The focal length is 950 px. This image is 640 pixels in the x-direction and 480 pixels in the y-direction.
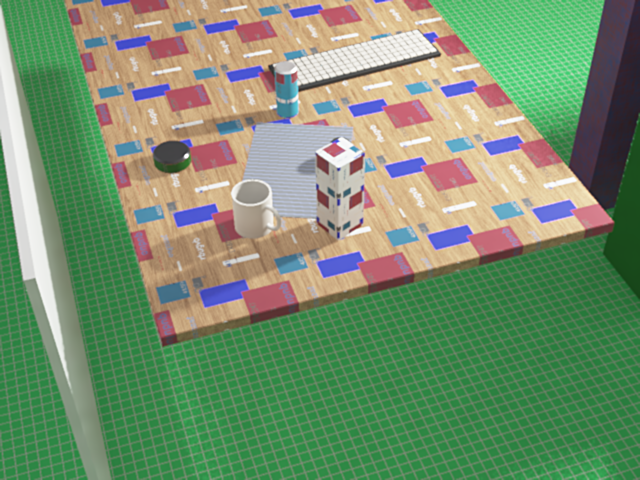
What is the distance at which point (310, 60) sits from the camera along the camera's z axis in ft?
8.058

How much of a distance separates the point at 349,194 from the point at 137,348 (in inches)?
52.51

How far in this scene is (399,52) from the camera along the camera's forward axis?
2.481 meters

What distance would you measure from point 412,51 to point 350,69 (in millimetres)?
183

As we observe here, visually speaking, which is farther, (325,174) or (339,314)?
(339,314)

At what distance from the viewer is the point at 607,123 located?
10.368ft

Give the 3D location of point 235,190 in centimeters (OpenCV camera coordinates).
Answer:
(-17.6, -10.3, 197.9)

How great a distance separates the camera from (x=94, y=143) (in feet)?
12.421

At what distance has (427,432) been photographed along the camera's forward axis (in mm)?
2771

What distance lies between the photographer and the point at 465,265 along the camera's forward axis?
6.413 ft

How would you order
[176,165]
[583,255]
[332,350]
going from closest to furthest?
[176,165] < [332,350] < [583,255]

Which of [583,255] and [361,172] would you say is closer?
[361,172]

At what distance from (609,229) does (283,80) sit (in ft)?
2.651

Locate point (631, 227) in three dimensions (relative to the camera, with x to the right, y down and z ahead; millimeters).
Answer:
(1008, -40, 3081)

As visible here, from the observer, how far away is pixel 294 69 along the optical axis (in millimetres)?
2219

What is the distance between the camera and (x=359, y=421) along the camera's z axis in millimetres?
2801

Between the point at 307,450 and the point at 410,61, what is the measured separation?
1.131 meters

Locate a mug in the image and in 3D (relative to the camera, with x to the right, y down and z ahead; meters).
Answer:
[254, 215], at (-0.134, -0.050, 1.952)
